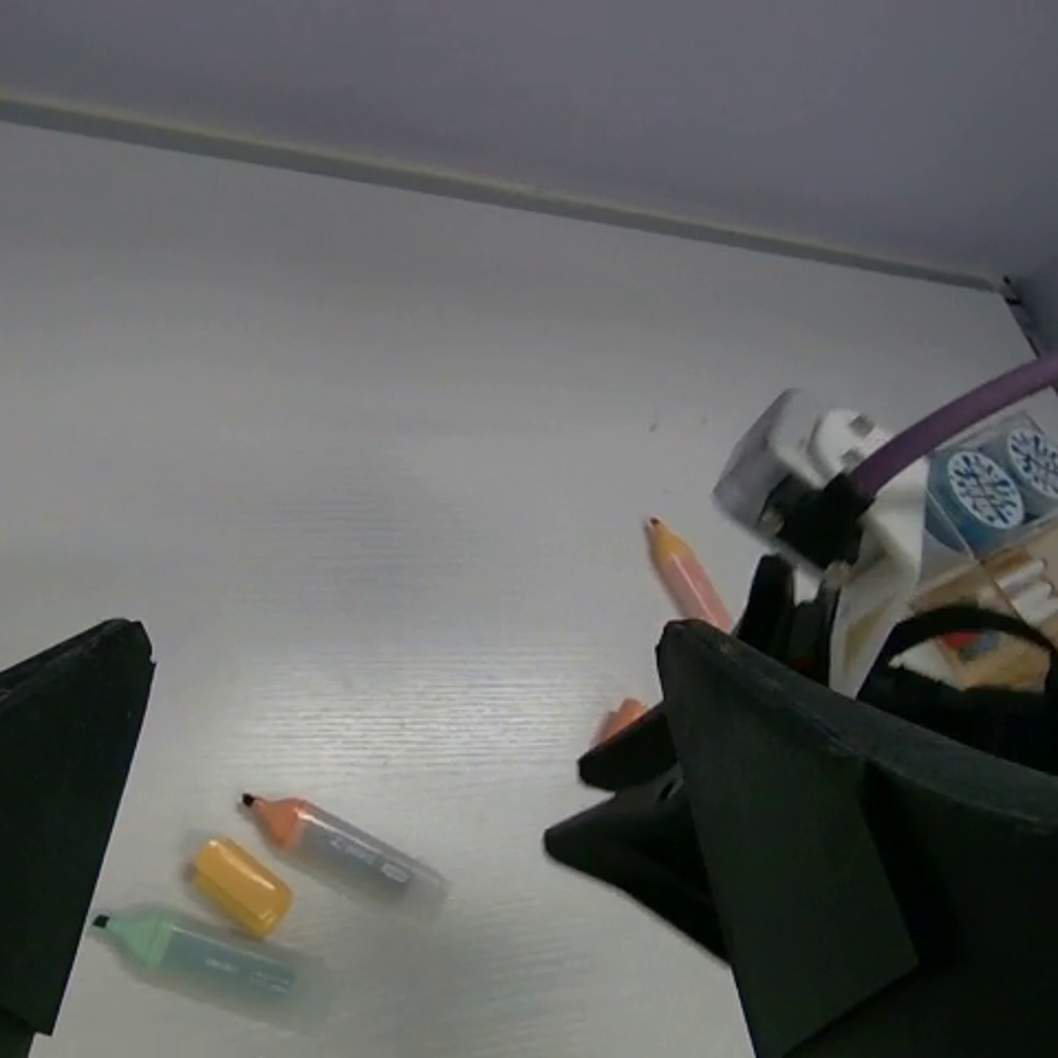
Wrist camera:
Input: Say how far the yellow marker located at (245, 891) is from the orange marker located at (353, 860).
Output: About 0.050m apart.
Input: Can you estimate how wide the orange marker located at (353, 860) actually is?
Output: Around 0.026m, I'd say.
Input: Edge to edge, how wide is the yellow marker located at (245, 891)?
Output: About 0.023m across.
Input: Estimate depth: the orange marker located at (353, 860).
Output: Somewhere near 0.385m.
